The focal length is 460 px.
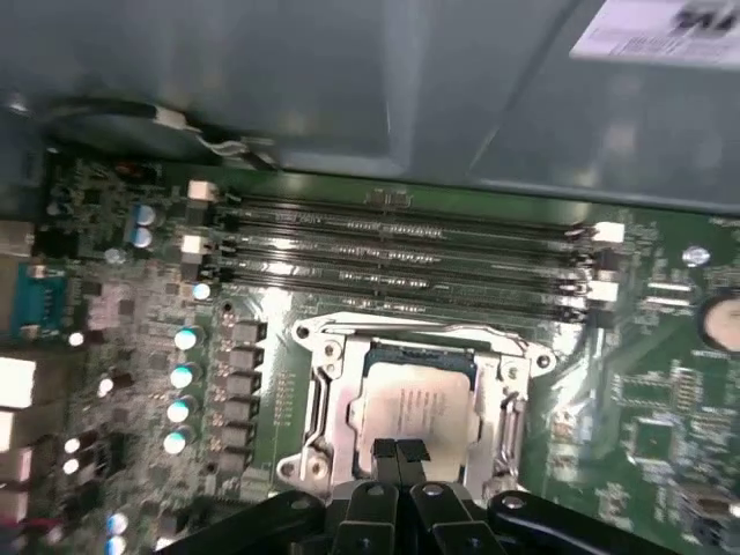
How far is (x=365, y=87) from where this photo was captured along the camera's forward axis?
0.10 metres

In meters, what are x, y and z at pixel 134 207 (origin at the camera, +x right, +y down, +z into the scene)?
(-0.098, -0.032, 0.190)

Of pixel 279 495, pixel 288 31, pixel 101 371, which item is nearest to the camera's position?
pixel 288 31

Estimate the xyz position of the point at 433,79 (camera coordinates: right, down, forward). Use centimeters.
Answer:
(1.3, -4.3, 9.5)

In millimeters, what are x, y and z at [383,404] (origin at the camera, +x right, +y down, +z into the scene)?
(6, 46, 175)

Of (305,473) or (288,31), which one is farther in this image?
(305,473)

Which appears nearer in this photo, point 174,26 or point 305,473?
point 174,26

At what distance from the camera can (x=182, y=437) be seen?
0.593ft

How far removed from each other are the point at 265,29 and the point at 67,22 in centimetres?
4.1

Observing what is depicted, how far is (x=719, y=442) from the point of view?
0.571 feet

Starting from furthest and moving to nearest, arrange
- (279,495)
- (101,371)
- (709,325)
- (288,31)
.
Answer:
(101,371) → (709,325) → (279,495) → (288,31)

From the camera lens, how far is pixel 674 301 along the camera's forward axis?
0.17m

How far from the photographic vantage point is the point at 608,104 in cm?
9.6

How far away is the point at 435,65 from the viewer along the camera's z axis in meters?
0.09

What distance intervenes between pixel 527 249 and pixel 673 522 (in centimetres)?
12.0

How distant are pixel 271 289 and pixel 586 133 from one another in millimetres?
125

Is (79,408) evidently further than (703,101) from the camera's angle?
Yes

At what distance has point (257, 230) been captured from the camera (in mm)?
184

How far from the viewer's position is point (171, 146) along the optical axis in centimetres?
17.2

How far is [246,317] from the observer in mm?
187

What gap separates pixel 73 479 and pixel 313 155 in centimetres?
16.5

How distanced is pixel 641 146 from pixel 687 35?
0.05 meters

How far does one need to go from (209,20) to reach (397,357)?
128 millimetres
